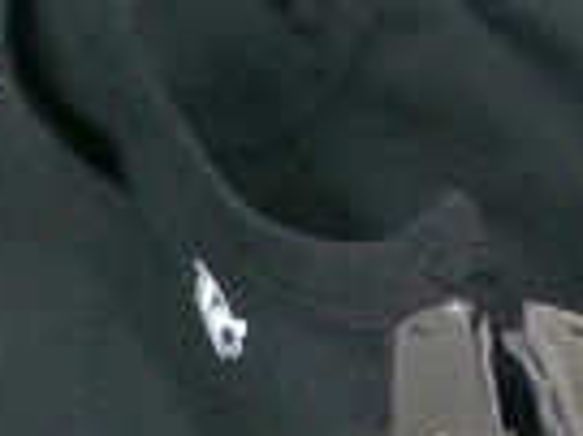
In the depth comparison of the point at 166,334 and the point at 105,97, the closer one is the point at 105,97.
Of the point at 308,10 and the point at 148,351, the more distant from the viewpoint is the point at 308,10.
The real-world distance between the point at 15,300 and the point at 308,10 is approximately 0.126 meters.
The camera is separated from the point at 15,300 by 0.282 meters.
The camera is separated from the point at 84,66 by 0.207 meters.
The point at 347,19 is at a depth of 0.298 meters.
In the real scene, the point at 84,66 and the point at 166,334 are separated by 0.084 meters, point to point.
